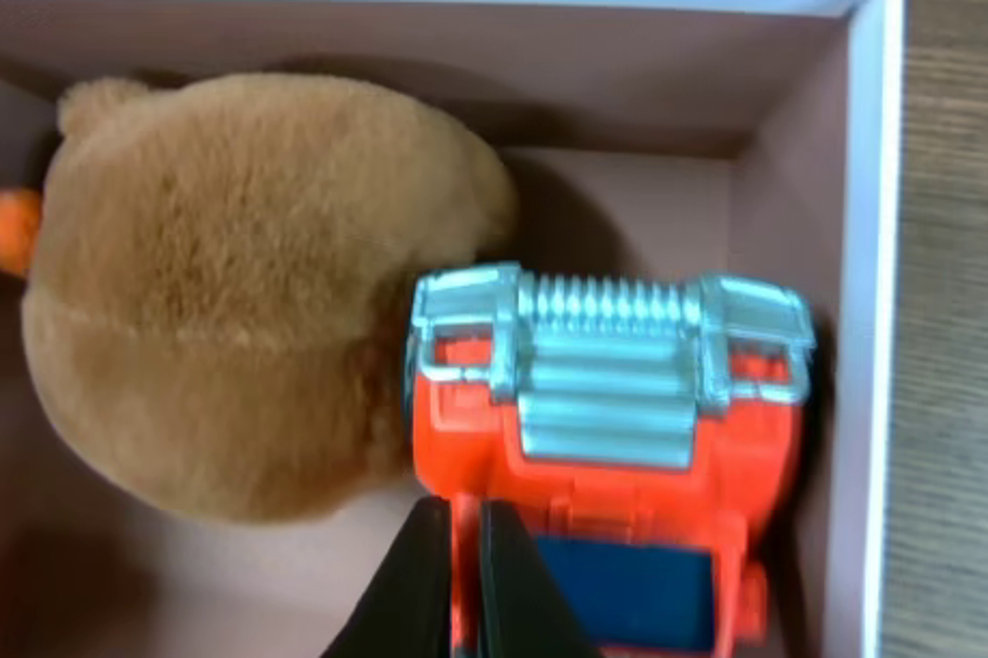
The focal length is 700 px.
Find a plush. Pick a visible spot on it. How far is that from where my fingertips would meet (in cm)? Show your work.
Where the fingertips would meet: pixel (461, 531), depth ≈ 9.5 cm
Plush: pixel (261, 194), depth ≈ 12.3 cm
Forward = object depth − fingertip depth = 12.3 − 9.5 = 2.8 cm
Right of the fingertips ≈ -3.5 cm
Down from the fingertips ≈ -4.9 cm
Total distance = √(forward² + right² + down²) = √(2.8² + (-3.5)² + (-4.9)²) = 6.6 cm
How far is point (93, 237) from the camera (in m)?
0.12
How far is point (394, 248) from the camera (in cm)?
12.7
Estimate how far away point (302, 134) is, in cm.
12.6
